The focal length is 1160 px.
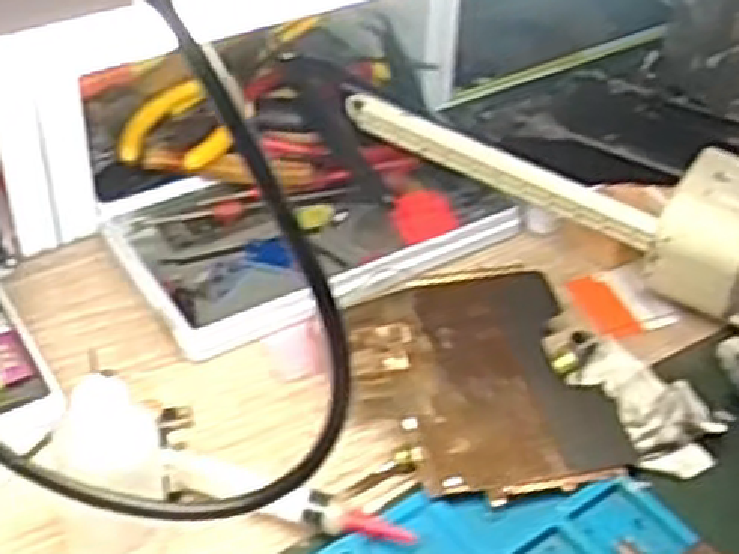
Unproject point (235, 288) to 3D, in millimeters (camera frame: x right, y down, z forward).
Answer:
(-60, 5, 519)

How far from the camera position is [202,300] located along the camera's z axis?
51.3cm

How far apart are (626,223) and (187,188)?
0.674 feet

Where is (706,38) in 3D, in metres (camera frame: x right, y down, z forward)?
(0.177, -0.125, 0.605)

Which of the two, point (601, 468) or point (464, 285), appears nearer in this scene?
point (601, 468)

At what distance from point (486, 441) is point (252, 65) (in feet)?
0.848

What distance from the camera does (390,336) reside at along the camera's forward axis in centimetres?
47.9

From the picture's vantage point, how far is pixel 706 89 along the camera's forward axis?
2.087ft

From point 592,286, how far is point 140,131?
0.223 m

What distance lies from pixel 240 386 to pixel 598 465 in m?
0.147

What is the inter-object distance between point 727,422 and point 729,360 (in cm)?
2.8

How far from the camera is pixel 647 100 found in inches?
24.92

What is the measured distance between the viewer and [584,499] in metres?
0.433

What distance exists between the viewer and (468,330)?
48.7 cm

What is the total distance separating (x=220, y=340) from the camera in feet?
1.609

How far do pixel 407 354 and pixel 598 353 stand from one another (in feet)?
0.265

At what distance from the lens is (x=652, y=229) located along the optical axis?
498mm

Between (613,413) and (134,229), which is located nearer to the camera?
(613,413)

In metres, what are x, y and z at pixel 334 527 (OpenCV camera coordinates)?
(-0.012, 0.089, 0.414)

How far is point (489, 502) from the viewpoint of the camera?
1.403 feet

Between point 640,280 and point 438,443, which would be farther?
point 640,280

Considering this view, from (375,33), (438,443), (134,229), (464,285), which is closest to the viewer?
(438,443)

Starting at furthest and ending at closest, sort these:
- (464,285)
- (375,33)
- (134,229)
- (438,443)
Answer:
(375,33), (134,229), (464,285), (438,443)
